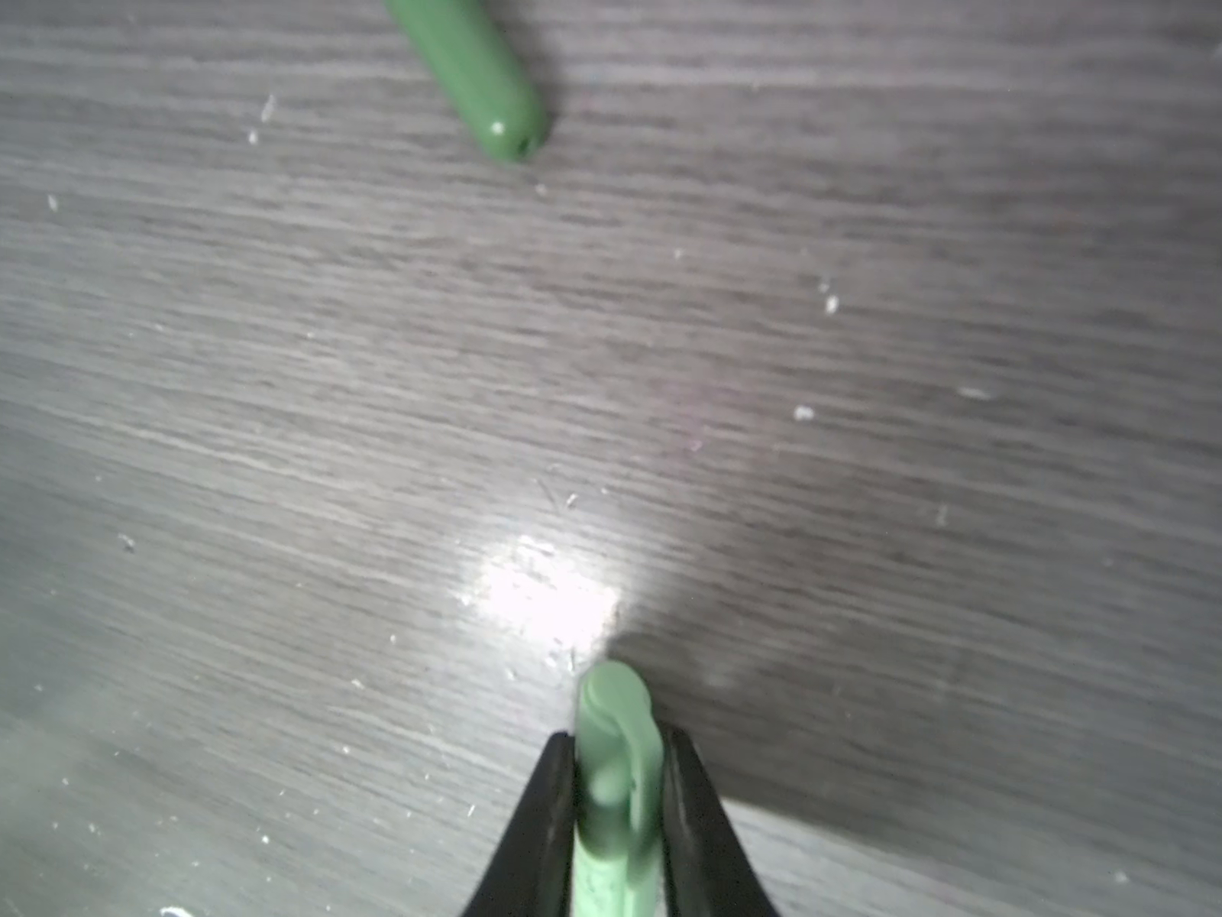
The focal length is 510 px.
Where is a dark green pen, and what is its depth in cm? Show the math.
Location: (468, 55)
Opposite edges: (443, 87), (506, 45)
Size in the image = √((506 − 443)² + (87 − 45)²) = 76 px
Physical size ≈ 1.0 cm
Distance from the camera = focal length × physical size ÷ size in the image = 510 × 1.0 ÷ 76 = 6.7 cm
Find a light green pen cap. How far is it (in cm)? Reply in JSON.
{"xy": [616, 733], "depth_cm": 8.5}
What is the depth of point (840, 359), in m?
0.071
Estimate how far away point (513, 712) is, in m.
0.104
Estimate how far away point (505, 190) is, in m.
0.079
